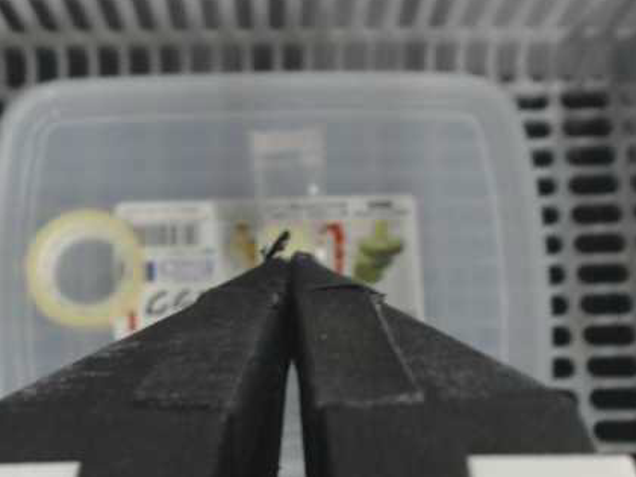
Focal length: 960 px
**Question:** The surface at (17,286) and the surface at (376,67): which one is nearer to the camera? Tell me briefly.
**Answer:** The surface at (17,286), I think.

**Question:** What's the depth to the surface at (595,246) (centimetres)? Answer in a sentence.
**Answer:** The camera is 44.4 centimeters from the surface at (595,246).

**Question:** Judge whether the surface at (79,82) lies more than 20 centimeters away from the camera. Write 1 for yes and 0 for no.
**Answer:** 1

**Question:** If I'm looking through this camera, how far away is the surface at (403,137) (centimetres)? Answer in a sentence.
**Answer:** I'd say 37.8 centimeters.

**Question:** depth of the surface at (589,296)
[centimetres] Answer in a sentence.
**Answer:** The surface at (589,296) sits about 44.1 centimeters away.

**Question:** Checking: how far is the surface at (376,67) from the surface at (403,137) (centimetres)? Tell me briefly.
**Answer:** Around 4.5 centimeters.

**Question:** I'd like to know the distance between the surface at (465,182) and the surface at (589,296). [centimetres] Tell me briefly.
**Answer:** roughly 10.6 centimeters

